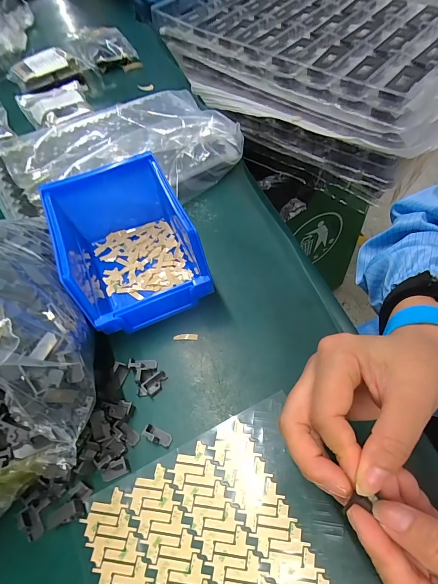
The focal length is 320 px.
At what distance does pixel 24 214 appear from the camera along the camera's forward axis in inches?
15.60

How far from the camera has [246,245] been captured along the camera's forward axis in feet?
1.17

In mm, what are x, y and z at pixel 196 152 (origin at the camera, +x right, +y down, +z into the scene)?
(-20, -150, 403)

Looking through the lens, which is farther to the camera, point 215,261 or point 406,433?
point 215,261

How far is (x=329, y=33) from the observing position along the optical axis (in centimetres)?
56.6

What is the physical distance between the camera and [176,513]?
0.21 metres

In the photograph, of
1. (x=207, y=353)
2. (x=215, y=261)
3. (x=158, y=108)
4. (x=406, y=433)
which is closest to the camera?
(x=406, y=433)

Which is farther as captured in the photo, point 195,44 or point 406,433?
point 195,44

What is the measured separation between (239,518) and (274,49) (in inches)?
25.07

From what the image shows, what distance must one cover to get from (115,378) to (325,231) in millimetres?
689

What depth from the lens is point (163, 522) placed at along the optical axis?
0.689 ft

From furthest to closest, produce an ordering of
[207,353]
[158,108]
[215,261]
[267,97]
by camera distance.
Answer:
[267,97]
[158,108]
[215,261]
[207,353]

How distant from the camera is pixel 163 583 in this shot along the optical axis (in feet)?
0.62

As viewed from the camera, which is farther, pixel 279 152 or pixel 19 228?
pixel 279 152

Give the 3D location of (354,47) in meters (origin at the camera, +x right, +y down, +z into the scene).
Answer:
(0.210, -0.359, 0.536)

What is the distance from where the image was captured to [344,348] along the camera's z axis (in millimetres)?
159

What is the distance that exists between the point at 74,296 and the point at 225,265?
0.14m

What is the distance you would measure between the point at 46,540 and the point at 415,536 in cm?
23.7

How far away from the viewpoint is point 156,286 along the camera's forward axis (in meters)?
0.33

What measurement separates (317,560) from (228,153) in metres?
0.41

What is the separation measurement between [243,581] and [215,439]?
9.3 cm

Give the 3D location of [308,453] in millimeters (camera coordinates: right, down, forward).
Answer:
(45, 83, 148)

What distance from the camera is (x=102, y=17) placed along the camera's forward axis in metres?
0.79
